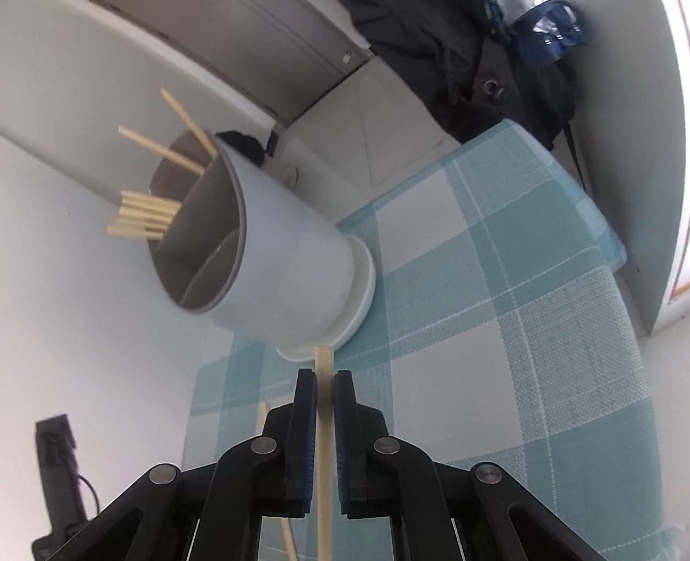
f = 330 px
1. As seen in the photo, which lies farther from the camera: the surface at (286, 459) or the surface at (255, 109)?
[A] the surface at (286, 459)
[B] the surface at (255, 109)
B
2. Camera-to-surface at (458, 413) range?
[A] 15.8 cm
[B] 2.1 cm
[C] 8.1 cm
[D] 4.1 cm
A
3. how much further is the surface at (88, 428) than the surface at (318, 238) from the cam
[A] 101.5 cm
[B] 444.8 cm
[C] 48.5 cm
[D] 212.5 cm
C
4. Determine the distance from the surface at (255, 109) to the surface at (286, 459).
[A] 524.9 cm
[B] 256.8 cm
B
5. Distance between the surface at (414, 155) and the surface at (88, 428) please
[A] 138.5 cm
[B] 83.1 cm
A
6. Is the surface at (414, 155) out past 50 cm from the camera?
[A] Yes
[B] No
A
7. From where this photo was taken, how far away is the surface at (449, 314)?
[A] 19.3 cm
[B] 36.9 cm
A
